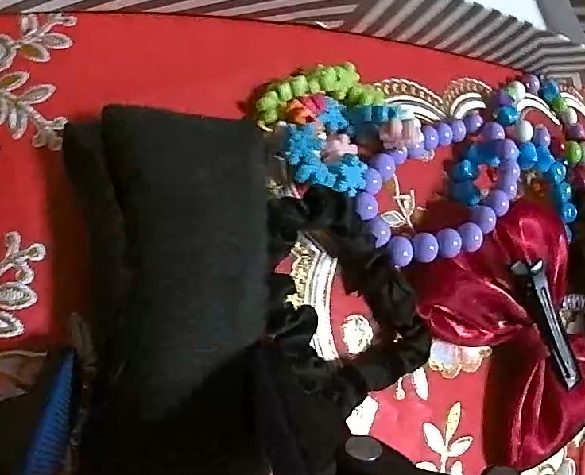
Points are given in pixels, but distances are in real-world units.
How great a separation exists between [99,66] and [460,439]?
0.181 m

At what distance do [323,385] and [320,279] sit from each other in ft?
0.116

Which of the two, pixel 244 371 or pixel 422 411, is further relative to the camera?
pixel 422 411

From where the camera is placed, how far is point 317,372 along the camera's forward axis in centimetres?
13.2

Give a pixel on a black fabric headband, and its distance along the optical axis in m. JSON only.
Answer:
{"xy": [180, 285], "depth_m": 0.109}

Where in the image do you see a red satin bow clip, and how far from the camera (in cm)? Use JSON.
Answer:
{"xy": [509, 324], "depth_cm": 16.4}

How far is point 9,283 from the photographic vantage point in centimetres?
11.5

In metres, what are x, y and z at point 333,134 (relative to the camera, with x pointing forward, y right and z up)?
(0.165, 0.015, 0.035)

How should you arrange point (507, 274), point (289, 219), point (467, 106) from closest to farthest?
point (289, 219)
point (507, 274)
point (467, 106)

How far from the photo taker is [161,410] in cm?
10.4

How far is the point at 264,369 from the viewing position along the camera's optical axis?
0.107 meters

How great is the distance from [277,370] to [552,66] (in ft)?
0.721

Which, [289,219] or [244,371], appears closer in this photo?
[244,371]

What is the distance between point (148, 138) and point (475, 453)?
15.9cm

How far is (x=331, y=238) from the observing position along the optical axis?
152 millimetres

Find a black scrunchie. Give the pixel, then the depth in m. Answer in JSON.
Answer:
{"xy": [358, 300], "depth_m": 0.158}

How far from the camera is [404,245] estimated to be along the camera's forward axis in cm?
15.6

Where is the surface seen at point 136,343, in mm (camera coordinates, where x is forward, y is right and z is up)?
(103, -34, -24)

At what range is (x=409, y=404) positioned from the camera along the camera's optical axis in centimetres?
15.8

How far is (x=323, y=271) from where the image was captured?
15.4cm
